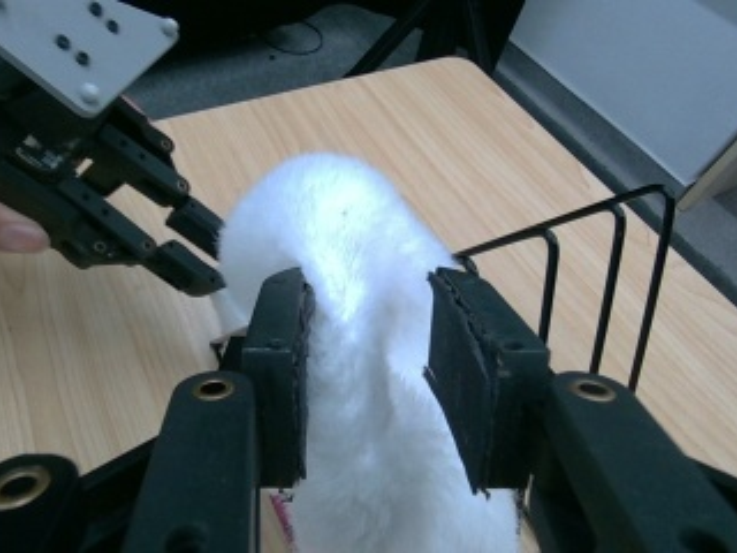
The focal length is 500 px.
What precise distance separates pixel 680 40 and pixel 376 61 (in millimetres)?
729

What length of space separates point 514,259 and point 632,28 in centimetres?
122.0

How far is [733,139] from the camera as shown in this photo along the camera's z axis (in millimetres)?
1219

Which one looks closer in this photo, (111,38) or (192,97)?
(111,38)

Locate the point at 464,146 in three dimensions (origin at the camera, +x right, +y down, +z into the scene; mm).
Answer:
(87, -120, 468)

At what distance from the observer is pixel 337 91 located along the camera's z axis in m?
0.49

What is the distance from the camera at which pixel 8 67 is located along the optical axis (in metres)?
0.16

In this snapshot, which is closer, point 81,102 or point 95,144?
point 81,102

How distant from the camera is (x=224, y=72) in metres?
1.51

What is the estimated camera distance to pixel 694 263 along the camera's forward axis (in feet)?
4.19

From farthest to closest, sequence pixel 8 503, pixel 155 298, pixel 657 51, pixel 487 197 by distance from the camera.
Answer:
1. pixel 657 51
2. pixel 487 197
3. pixel 155 298
4. pixel 8 503

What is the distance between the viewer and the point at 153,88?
1413 mm

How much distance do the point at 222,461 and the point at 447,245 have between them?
13.87 inches

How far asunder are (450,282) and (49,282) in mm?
318

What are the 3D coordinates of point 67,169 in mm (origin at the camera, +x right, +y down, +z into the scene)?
(-125, -45, 198)

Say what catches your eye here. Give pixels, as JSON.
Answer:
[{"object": "fur", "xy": [337, 231]}]

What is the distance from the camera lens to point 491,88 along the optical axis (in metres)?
0.53

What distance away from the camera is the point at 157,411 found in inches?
11.22
